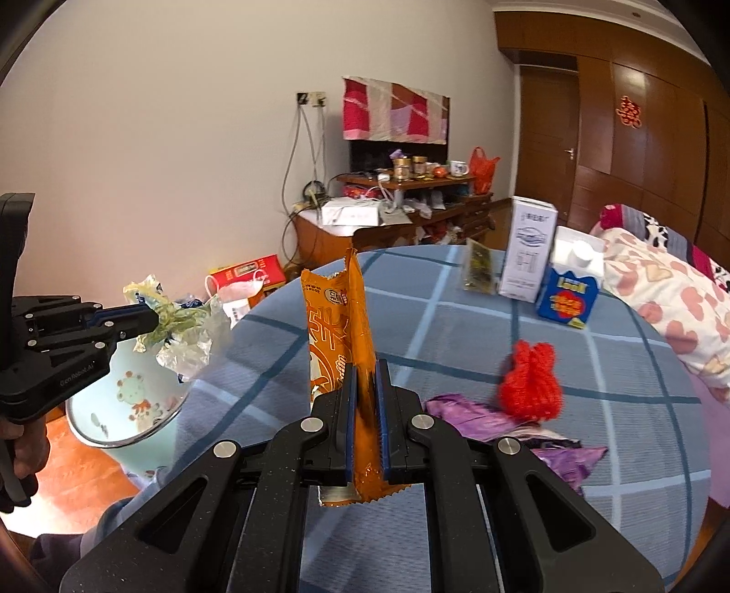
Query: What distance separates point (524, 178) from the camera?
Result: 314.5 centimeters
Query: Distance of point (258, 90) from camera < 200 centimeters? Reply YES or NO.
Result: YES
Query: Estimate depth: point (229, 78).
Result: 90.3 centimeters
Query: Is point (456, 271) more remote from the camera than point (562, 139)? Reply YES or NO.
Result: NO
